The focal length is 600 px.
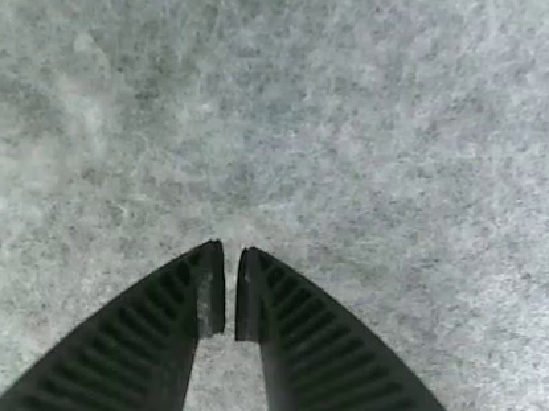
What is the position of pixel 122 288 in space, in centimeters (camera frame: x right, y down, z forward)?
(-4.4, 2.4, 17.3)

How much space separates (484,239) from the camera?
0.535ft

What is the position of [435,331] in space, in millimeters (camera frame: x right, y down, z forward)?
(46, 36, 178)

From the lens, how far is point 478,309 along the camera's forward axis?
174 millimetres

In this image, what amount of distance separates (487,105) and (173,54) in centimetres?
7.5

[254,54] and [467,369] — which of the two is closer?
[254,54]

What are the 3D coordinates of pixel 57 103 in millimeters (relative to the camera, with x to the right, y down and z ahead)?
(-54, -25, 145)

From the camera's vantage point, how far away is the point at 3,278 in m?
0.17

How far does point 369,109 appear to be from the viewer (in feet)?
0.47

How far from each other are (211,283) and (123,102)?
5.4 centimetres

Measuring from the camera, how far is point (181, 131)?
0.15 m

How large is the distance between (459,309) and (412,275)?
18 mm

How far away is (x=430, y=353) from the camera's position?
0.18m

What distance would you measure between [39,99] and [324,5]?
73 mm

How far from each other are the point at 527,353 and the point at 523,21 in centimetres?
9.7

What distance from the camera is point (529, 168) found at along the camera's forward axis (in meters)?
0.15

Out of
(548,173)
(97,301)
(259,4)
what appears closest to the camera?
(259,4)

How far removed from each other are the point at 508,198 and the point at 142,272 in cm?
10.0

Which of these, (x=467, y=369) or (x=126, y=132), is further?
(x=467, y=369)

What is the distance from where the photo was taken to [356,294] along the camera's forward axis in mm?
172

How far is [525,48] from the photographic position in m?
0.14

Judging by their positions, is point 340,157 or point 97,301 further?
point 97,301

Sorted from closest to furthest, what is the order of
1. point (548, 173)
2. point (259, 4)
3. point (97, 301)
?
point (259, 4), point (548, 173), point (97, 301)
